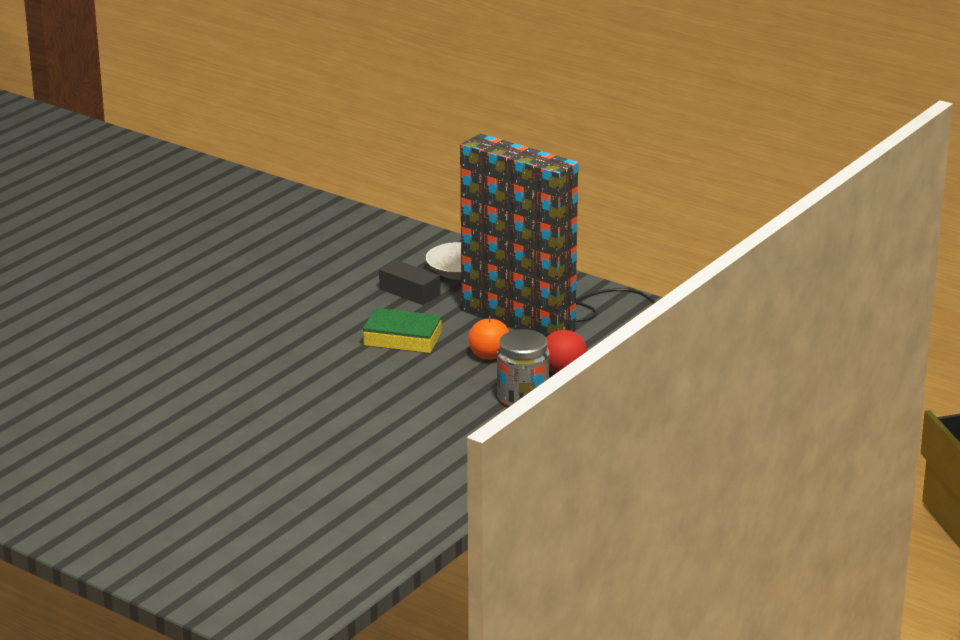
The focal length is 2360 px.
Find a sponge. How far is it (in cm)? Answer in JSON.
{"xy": [402, 330], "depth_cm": 366.1}
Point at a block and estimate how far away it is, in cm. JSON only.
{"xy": [409, 282], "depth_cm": 380.2}
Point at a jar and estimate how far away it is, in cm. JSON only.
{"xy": [521, 364], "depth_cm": 346.7}
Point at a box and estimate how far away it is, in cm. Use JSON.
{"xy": [518, 235], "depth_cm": 364.7}
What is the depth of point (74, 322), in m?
3.757
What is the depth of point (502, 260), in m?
3.688
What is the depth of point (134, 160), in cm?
431.0
